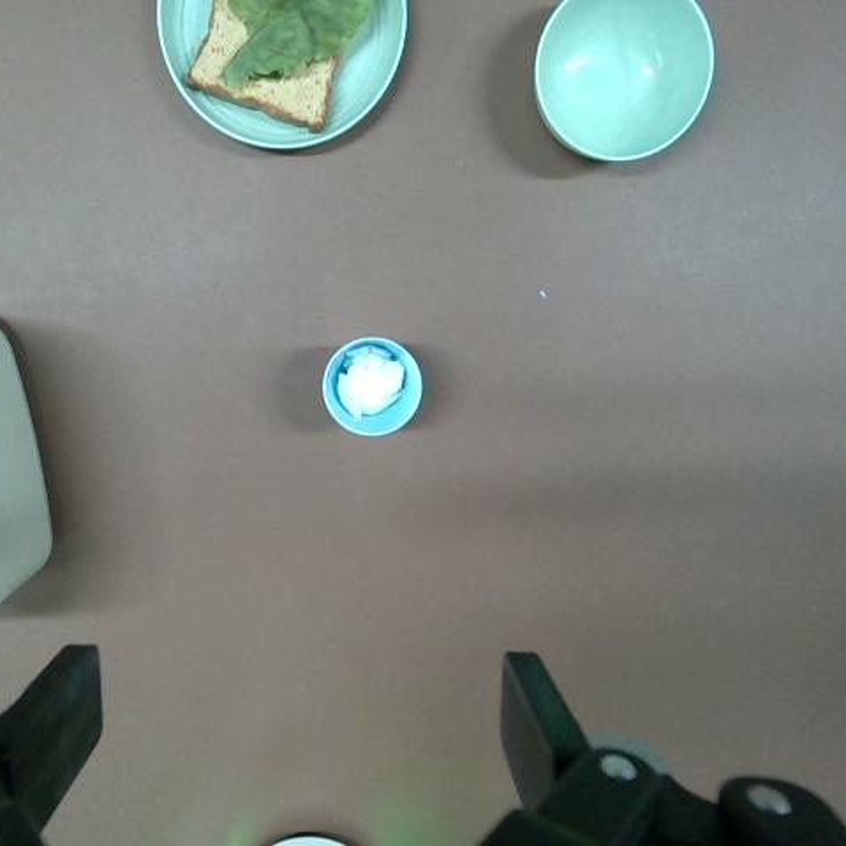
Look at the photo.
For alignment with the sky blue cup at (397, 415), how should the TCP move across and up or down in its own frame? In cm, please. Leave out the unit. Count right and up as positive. (5.2, 4.0)
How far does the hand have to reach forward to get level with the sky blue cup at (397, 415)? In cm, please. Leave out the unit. 40.7
